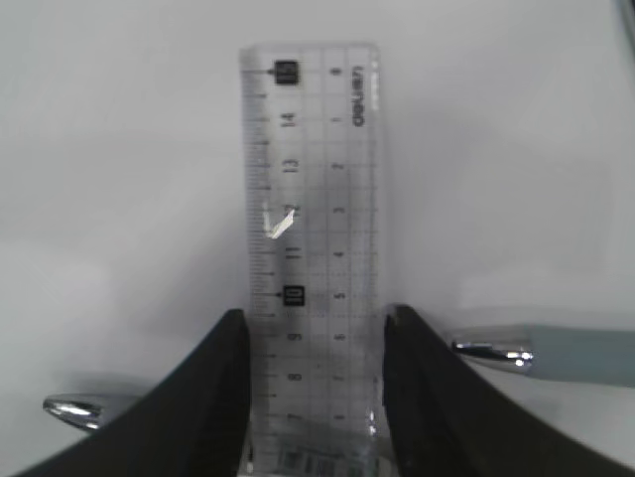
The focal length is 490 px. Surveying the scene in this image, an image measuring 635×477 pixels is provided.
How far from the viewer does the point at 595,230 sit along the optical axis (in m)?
0.111

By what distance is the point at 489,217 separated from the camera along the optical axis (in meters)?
0.112

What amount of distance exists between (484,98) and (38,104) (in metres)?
0.102

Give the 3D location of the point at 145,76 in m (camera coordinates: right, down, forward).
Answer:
(-0.039, -0.033, 0.111)

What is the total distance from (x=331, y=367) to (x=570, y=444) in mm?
60

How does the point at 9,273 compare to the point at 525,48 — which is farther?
the point at 9,273

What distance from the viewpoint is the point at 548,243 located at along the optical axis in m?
0.113

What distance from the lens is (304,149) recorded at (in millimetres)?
110

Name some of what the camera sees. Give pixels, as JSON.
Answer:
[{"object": "clear ruler", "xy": [309, 189]}]

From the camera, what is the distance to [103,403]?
0.408 ft

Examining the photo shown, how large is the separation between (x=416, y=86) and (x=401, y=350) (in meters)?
0.056

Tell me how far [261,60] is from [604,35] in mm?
72

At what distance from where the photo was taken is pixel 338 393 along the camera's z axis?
0.391ft

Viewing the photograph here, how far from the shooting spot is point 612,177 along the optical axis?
0.108 m

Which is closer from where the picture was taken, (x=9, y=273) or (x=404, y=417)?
(x=404, y=417)

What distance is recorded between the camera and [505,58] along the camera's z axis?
104mm

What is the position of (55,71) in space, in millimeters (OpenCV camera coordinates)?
(-60, -34, 112)
